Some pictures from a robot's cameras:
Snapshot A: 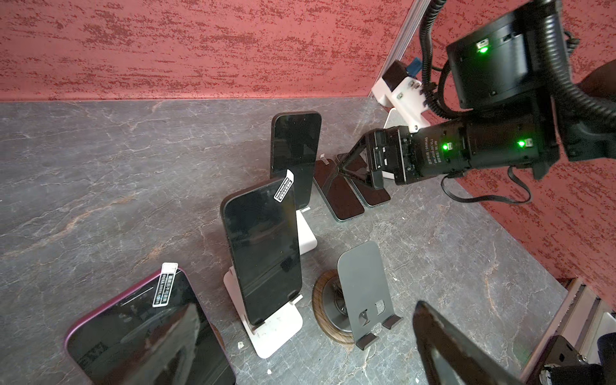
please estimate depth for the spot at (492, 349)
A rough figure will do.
34 cm
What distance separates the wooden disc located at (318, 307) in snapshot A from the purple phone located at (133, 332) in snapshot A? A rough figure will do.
21 cm
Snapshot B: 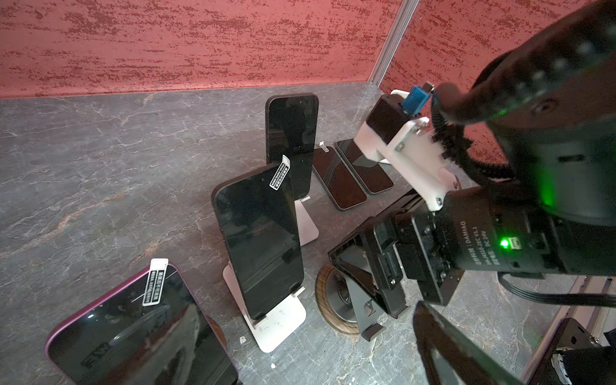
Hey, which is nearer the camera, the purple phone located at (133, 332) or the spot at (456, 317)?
The purple phone located at (133, 332)
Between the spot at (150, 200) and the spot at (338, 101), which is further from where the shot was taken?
The spot at (338, 101)
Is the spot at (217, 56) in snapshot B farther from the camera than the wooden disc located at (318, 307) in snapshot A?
Yes
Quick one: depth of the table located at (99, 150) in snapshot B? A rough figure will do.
35 cm
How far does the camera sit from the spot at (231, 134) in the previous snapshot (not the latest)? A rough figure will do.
48 cm
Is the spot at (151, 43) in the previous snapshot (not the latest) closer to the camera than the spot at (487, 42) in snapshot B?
Yes
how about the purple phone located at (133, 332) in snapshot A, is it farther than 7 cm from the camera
Yes
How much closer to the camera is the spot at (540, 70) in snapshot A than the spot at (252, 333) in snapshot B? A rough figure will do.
9 cm
